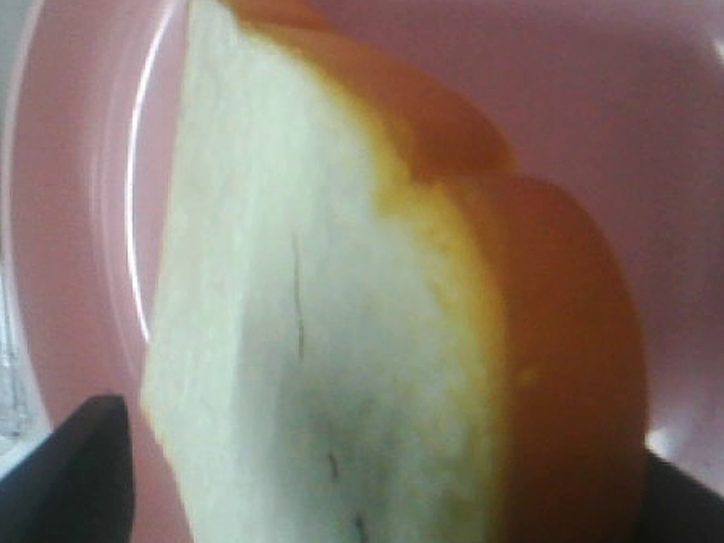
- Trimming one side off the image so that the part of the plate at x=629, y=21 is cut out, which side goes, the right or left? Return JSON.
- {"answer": "right"}
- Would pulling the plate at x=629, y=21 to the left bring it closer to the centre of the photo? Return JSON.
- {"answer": "yes"}
